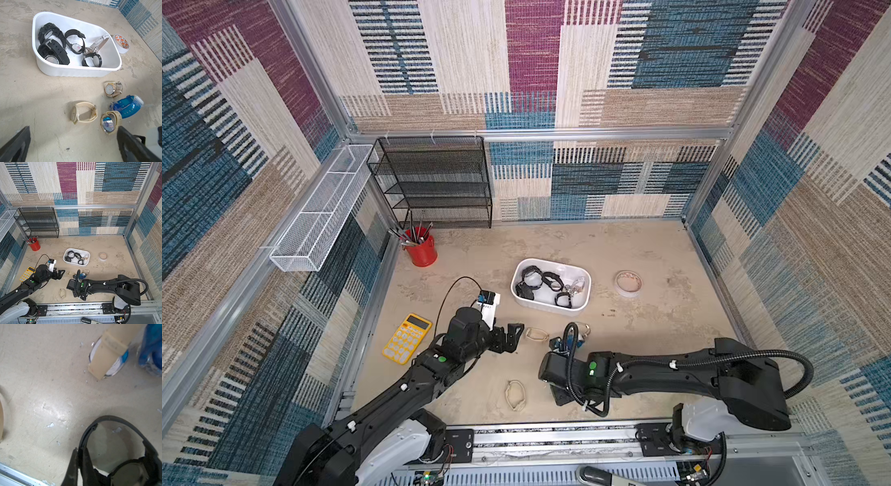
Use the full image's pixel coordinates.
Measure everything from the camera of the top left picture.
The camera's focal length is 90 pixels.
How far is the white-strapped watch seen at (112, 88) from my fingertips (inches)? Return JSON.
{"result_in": 7.7}

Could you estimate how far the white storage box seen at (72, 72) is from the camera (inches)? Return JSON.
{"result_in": 8.3}

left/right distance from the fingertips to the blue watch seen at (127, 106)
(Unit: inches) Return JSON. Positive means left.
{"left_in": -4.8}

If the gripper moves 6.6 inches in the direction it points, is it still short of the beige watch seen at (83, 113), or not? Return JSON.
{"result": false}

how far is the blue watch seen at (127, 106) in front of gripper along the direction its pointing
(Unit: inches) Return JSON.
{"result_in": 3.8}

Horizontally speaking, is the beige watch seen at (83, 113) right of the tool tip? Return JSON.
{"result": true}

